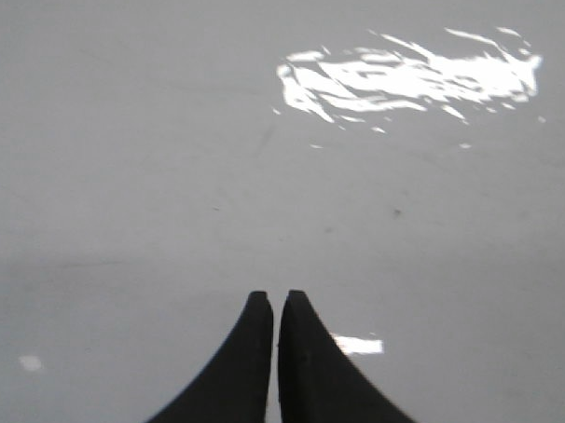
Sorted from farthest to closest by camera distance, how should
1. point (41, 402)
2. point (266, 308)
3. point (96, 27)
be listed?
point (96, 27)
point (41, 402)
point (266, 308)

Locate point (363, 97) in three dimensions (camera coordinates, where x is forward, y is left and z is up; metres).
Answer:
(0.215, -0.038, 0.054)

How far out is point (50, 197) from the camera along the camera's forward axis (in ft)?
0.660

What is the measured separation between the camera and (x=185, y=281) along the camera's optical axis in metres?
0.191

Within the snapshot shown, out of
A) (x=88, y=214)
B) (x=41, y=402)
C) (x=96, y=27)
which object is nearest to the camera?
(x=41, y=402)

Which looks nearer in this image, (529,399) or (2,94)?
(529,399)

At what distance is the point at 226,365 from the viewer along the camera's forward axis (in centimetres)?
8.0

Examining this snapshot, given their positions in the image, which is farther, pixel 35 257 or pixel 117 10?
pixel 117 10

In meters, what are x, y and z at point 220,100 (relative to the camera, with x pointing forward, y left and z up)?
(0.214, 0.029, 0.052)

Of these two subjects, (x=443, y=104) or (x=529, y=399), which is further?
(x=443, y=104)

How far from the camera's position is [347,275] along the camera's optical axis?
7.60 inches

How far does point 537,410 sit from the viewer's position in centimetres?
18.5

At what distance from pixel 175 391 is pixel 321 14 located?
18.4cm

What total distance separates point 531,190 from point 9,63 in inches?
9.67

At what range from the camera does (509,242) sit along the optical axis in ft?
0.650

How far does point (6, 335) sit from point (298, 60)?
0.568ft

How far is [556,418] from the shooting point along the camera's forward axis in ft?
0.606

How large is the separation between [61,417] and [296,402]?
139mm

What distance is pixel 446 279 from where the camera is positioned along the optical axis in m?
0.194

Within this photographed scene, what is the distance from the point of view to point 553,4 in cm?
22.6

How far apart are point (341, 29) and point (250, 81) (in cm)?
5.3

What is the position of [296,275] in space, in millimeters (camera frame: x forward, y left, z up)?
(193, -6, -27)

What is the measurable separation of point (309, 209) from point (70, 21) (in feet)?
0.485
